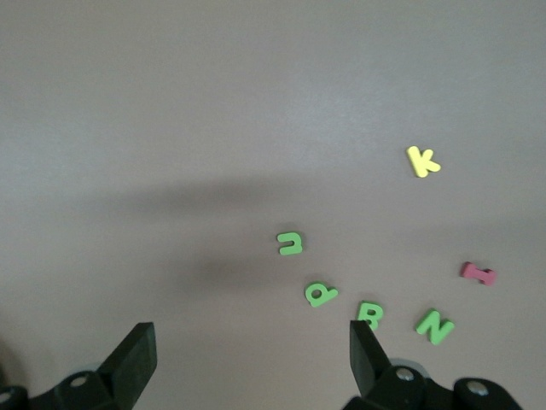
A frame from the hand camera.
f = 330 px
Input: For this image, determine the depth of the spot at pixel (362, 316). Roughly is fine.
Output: 363 mm.
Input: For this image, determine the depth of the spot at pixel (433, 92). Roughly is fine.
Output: 327 mm.
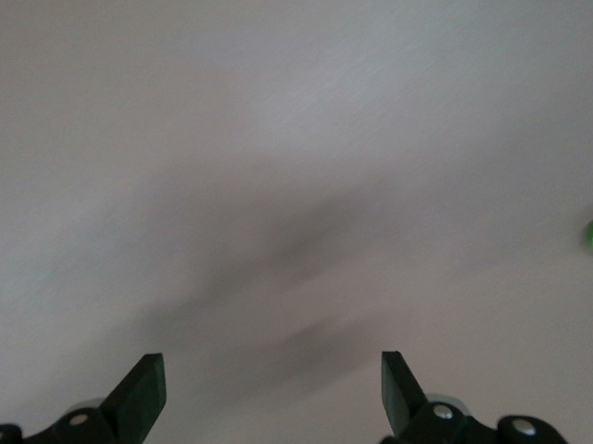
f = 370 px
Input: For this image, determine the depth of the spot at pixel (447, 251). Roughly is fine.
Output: 215 mm.
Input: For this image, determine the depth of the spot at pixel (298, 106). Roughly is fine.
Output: 198 mm.
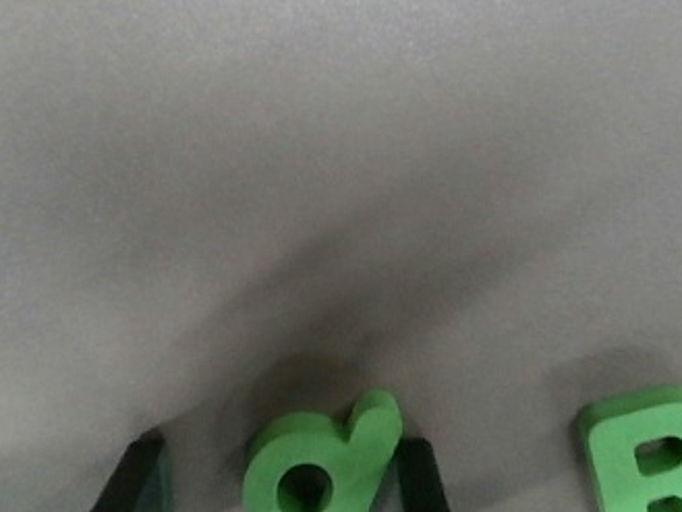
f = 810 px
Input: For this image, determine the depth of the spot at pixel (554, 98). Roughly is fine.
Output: 139 mm.
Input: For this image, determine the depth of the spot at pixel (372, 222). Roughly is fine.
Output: 145 mm.
